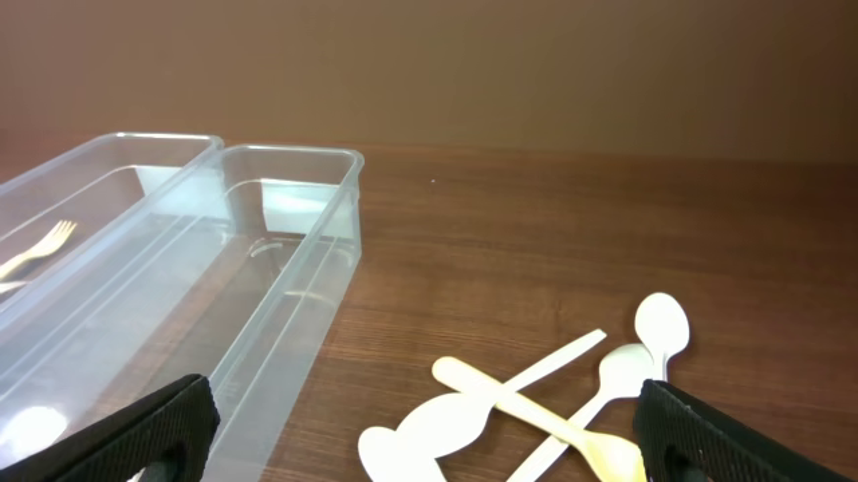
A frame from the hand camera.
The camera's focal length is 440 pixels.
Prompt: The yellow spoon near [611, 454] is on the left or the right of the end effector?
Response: right

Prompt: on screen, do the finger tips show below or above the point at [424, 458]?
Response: above

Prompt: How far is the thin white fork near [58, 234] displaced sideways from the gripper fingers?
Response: left by 32.6 cm

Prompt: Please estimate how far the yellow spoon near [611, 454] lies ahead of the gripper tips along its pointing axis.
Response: 10.1 cm

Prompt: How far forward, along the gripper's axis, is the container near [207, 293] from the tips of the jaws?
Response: 24.7 cm

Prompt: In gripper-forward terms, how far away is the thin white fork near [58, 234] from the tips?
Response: 27.4 cm

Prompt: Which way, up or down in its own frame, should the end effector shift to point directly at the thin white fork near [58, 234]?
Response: down

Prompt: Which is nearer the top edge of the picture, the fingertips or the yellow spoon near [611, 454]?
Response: the fingertips

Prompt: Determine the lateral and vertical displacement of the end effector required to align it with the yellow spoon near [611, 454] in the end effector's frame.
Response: right by 10.6 cm; down by 14.2 cm

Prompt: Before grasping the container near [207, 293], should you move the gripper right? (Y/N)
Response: N

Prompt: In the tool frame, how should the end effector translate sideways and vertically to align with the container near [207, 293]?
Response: left by 19.0 cm; down by 12.7 cm

